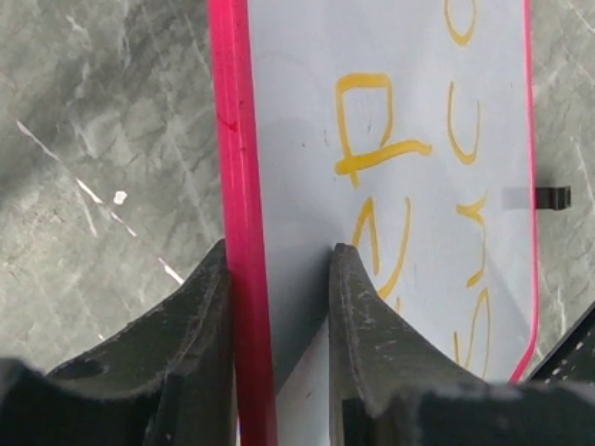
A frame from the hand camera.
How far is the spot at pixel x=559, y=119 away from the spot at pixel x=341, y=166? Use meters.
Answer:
Close to 0.279 m.
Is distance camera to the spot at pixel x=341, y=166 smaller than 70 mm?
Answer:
No.
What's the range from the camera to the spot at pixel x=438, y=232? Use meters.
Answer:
The spot at pixel x=438, y=232 sits about 0.214 m away.
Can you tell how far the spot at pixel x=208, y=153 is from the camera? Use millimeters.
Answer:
Maybe 326 mm.
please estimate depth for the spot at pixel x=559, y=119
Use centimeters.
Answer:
About 37.7 cm.
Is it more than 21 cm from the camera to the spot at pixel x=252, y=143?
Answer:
No.
